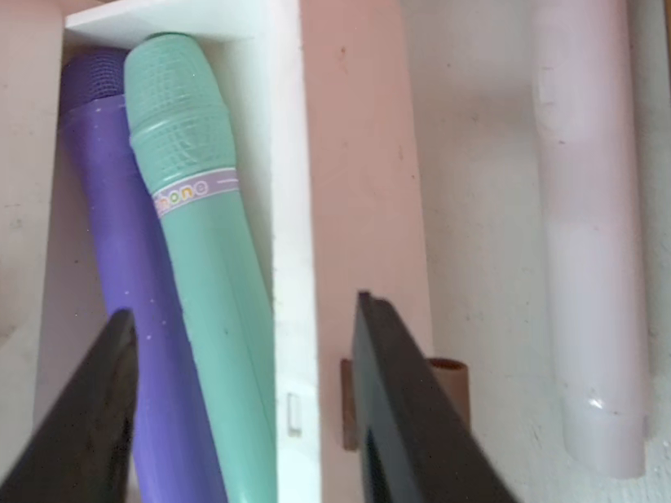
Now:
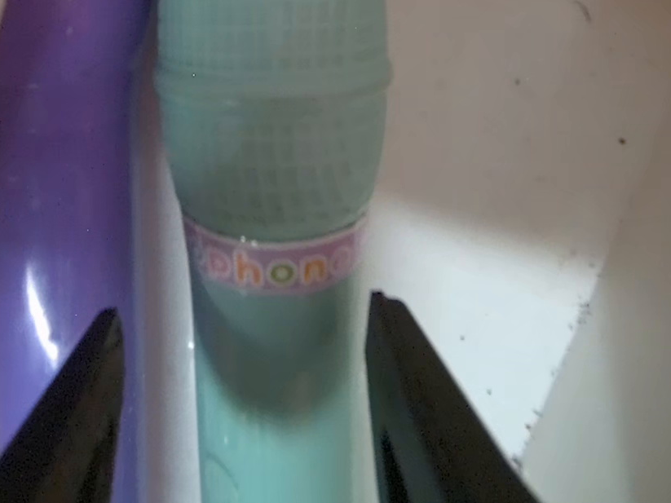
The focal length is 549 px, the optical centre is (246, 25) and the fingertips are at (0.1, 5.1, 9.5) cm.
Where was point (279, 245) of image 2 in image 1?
[168, 185]
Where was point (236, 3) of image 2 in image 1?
[138, 101]
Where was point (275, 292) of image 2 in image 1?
[175, 206]
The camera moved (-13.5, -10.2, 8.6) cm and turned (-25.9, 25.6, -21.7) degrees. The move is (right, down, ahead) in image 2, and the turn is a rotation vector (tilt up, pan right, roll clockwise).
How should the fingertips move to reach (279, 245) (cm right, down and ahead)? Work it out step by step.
Match in image 1: (168, 185)
Lens distortion: small
With the camera's turn undone = (168, 185) rotated by (25.9, -25.6, 21.7) degrees = (-131, -163)
Shift in x = -131 - 279 = -410 px
Pixels from centre = -131 - 246 = -377 px
Depth = (focal length * move right - pixels from centre * move ahead) / shift = (549 * (-13.5) - (-377) * 8.6) / (-410) = (-7411.5 - (-3242.2)) / (-410) = -4169.3 / (-410) = 10.2 cm
Right of the camera ~ 0.6 cm
Down from the camera ~ 3.8 cm
Offset = (right, down, depth) - fingertips = (0.6, 3.8, 10.2) - (0.1, 5.1, 9.5) = (0.5, -1.3, 0.7) cm
Between the fingers? maybe
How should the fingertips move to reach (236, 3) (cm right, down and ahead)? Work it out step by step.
Match in image 1: (138, 101)
Lens distortion: small
With the camera's turn undone = (138, 101) rotated by (25.9, -25.6, 21.7) degrees = (-154, -284)
Shift in x = -154 - 236 = -390 px
Pixels from centre = -154 - 246 = -400 px
Depth = (focal length * move right - pixels from centre * move ahead) / shift = (549 * (-13.5) - (-400) * 8.6) / (-390) = (-7411.5 - (-3440)) / (-390) = -3971.5 / (-390) = 10.2 cm
Right of the camera = (x - centre x) * depth / focal length = (236 - 246) * 10.2 / 549 = -0.2 cm
Down from the camera = (y - centre y) * depth / focal length = (3 - 25) * 10.2 / 549 = -0.4 cm
Offset = (right, down, depth) - fingertips = (-0.2, -0.4, 10.2) - (0.1, 5.1, 9.5) = (-0.3, -5.5, 0.7) cm
Between the fingers? no
